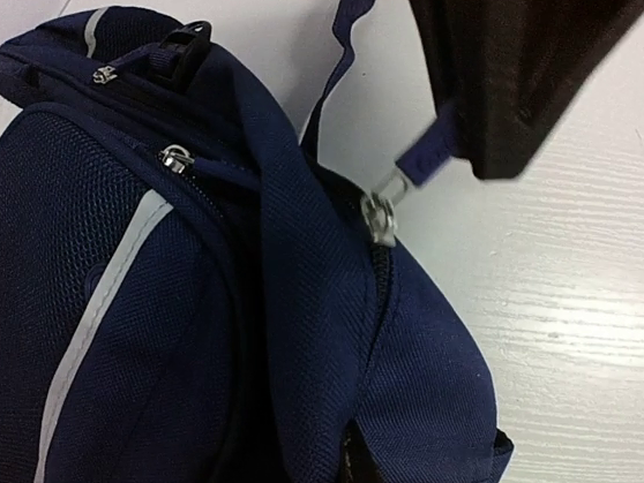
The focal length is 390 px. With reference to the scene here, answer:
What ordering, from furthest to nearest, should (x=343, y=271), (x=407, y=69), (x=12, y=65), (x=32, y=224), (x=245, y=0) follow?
(x=245, y=0) → (x=407, y=69) → (x=12, y=65) → (x=32, y=224) → (x=343, y=271)

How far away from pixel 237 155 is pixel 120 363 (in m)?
0.072

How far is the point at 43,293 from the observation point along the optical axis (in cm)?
10.2

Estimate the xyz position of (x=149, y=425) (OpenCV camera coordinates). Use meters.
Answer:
(-0.047, 0.050, 0.092)

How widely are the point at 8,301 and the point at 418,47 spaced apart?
0.236 metres

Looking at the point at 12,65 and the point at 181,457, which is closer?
the point at 181,457

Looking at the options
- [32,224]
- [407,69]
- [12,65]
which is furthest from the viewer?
[407,69]

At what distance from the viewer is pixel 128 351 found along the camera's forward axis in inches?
3.67

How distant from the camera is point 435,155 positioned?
80 mm

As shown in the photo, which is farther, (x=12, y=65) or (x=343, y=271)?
(x=12, y=65)

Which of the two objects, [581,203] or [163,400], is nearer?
[163,400]

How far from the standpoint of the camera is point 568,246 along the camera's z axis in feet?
0.535

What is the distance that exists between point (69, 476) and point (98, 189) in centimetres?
9.0

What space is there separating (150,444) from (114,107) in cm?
11.4

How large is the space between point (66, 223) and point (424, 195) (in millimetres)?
155

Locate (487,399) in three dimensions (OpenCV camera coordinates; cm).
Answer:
(5.6, 5.4, 11.8)

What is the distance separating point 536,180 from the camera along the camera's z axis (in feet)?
0.571

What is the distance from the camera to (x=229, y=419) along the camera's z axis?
0.089 meters

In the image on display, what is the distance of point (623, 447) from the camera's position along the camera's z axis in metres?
0.133

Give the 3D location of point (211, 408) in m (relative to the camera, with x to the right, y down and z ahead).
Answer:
(-0.028, 0.043, 0.091)

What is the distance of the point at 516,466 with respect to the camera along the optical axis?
14.7 centimetres

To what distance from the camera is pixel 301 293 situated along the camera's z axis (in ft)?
0.277

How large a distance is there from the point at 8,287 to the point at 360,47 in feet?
0.715
